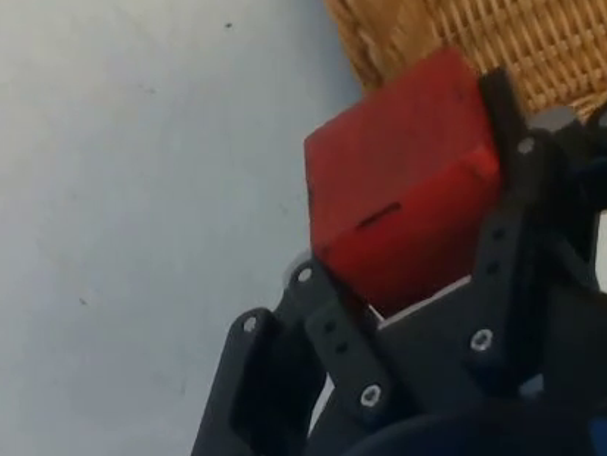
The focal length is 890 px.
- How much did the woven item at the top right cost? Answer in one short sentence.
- I can't tell its price from the photo.
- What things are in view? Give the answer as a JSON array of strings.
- ["red block", "black robot gripper", "wicker basket", "white surface"]
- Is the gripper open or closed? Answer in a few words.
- Partly open, around an object.
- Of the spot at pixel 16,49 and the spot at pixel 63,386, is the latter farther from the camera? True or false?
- true
